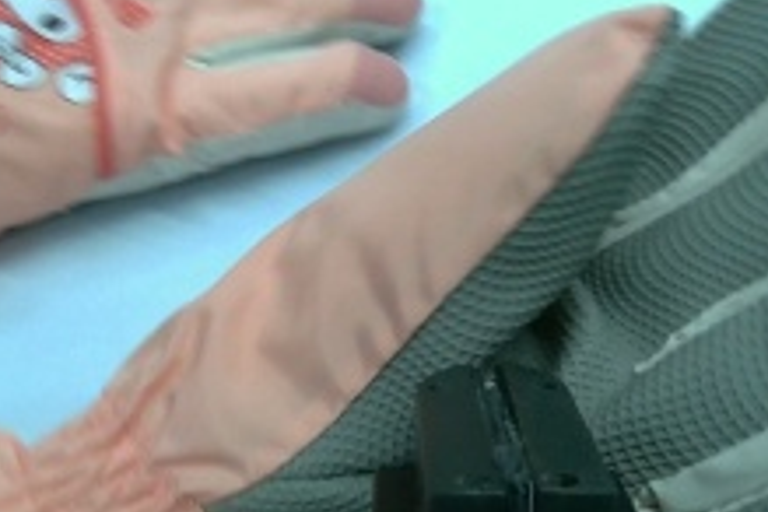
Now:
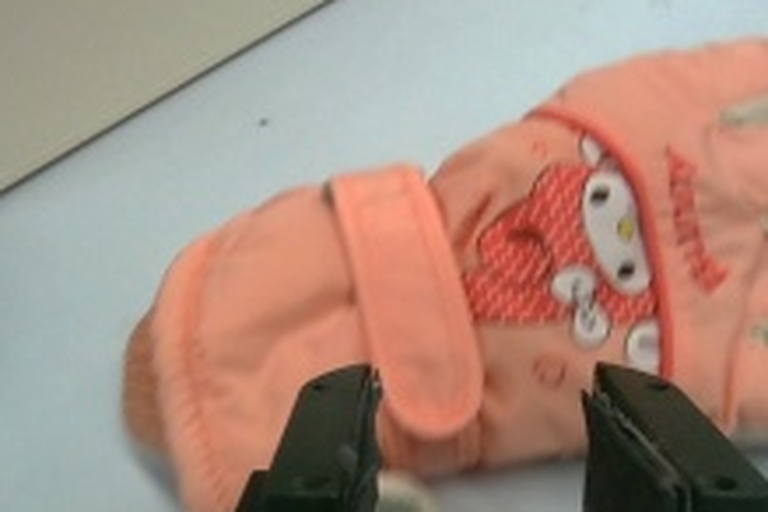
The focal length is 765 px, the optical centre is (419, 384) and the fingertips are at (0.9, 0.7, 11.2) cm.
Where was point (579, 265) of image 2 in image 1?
out of view
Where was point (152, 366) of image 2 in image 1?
out of view
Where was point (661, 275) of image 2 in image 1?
[89, 23]
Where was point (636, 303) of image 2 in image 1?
[65, 49]
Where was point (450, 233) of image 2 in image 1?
out of view
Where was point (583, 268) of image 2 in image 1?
[2, 23]
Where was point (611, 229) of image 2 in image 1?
out of view
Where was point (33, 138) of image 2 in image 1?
out of view
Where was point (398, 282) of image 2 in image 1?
out of view
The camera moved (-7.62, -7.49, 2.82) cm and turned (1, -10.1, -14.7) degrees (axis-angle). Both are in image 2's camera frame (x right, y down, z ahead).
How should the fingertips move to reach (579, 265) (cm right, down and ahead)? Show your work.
Same point in image 1: out of view, so can't triangulate
Depth by eye ≈ 16.4 cm
Right of the camera = (x - centre x) × depth / focal length = (579 - 419) × 16.4 / 765 = 3.4 cm
Down from the camera = (y - centre y) × depth / focal length = (265 - 384) × 16.4 / 765 = -2.6 cm
Offset = (right, down, depth) - fingertips = (3.4, -2.6, 16.4) - (0.9, 0.7, 11.2) = (2.5, -3.3, 5.2) cm
Would closing now pinch that exact spot? no
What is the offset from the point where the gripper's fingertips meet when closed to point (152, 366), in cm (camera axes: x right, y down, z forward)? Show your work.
Same point in image 1: out of view, so can't triangulate
Depth by eye ≈ 17.3 cm
Right of the camera = (x - centre x) × depth / focal length = (152 - 419) × 17.3 / 765 = -6.0 cm
Down from the camera = (y - centre y) × depth / focal length = (366 - 384) × 17.3 / 765 = -0.4 cm
Offset = (right, down, depth) - fingertips = (-6.0, -0.4, 17.3) - (0.9, 0.7, 11.2) = (-6.9, -1.1, 6.1) cm
Would closing now pinch that exact spot? no
